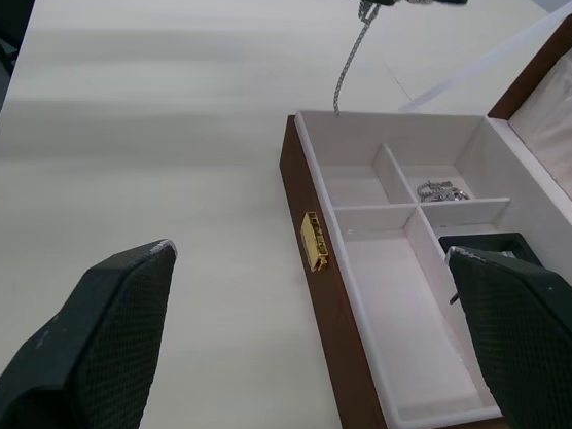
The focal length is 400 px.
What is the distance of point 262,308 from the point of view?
0.25 m

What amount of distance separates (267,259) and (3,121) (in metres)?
0.25

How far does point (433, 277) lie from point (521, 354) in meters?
0.20

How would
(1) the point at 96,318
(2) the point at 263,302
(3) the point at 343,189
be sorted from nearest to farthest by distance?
(1) the point at 96,318, (2) the point at 263,302, (3) the point at 343,189

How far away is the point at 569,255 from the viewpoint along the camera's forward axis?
0.25 meters

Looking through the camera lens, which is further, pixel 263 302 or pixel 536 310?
pixel 263 302

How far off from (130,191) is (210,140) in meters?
0.09

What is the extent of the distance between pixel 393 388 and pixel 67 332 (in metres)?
0.20

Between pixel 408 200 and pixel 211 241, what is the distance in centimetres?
14.6

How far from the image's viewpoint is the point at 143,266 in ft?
0.26

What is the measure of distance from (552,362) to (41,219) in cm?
29.1

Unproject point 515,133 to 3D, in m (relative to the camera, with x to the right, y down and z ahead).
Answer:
(0.185, -0.065, 0.324)

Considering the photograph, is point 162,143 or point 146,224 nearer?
point 146,224

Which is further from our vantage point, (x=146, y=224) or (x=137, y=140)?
(x=137, y=140)

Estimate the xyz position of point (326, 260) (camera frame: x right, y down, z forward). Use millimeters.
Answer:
(23, 26, 226)

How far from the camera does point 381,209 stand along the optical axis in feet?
0.92

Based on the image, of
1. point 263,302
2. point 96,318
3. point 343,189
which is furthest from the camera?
point 343,189

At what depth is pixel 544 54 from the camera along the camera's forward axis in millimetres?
299

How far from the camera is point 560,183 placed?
28.6 cm

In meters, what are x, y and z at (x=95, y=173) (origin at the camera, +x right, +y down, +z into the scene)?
(-0.144, -0.031, 0.302)

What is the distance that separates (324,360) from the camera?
23.2cm

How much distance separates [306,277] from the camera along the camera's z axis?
0.881 feet

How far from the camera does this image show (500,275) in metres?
0.08
